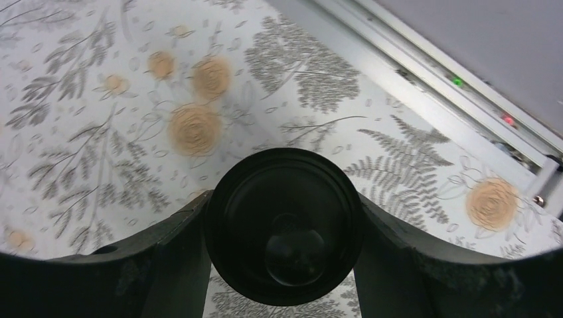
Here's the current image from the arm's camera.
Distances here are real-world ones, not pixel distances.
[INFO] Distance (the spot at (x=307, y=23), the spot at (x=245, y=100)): 3.1 inches
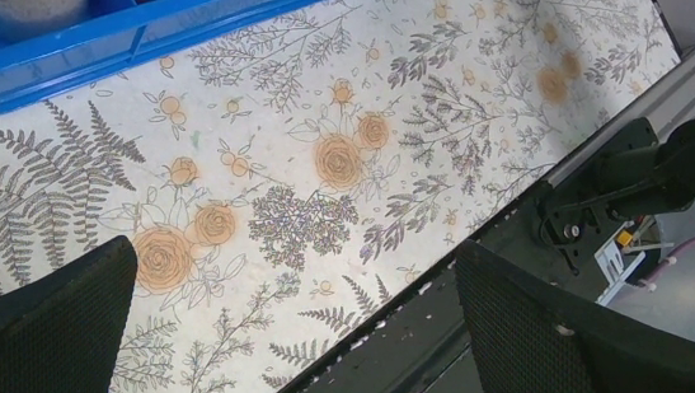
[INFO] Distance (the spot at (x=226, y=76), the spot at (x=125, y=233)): 5.0 inches
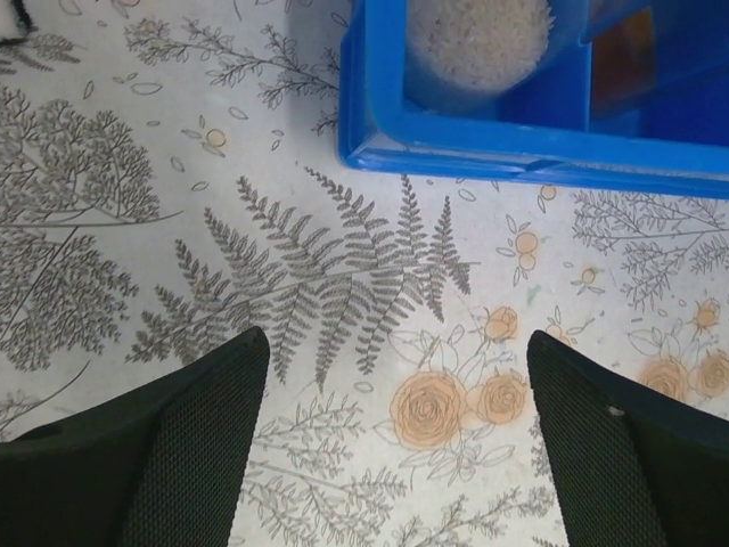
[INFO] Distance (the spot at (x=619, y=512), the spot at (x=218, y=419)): 3.3 inches
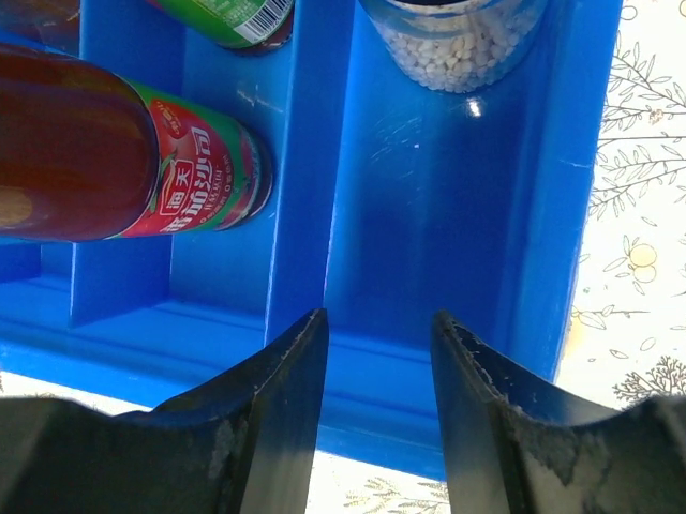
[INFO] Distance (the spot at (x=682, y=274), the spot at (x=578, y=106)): 4.4 inches
